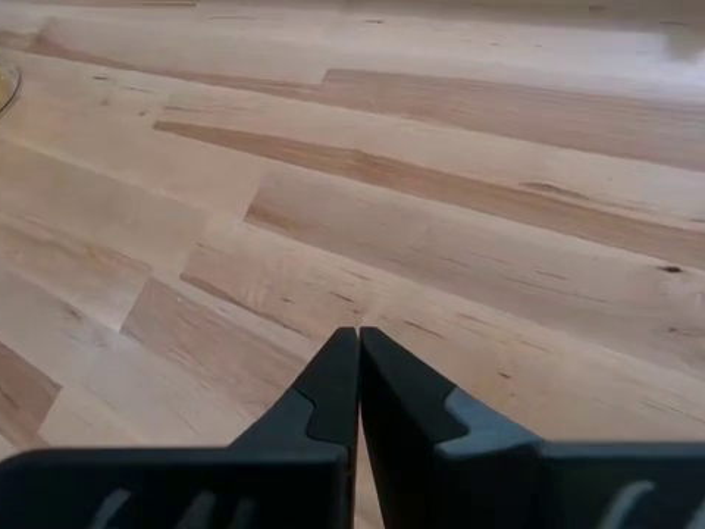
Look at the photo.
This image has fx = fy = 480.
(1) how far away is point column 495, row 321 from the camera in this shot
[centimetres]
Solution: Roughly 22.4 centimetres
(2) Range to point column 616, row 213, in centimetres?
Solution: Roughly 22.6 centimetres
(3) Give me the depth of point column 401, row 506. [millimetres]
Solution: Roughly 73 millimetres
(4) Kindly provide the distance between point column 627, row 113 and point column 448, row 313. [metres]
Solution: Roughly 0.132 metres
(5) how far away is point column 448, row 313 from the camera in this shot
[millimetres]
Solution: Roughly 231 millimetres
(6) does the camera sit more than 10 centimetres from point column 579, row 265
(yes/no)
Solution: Yes
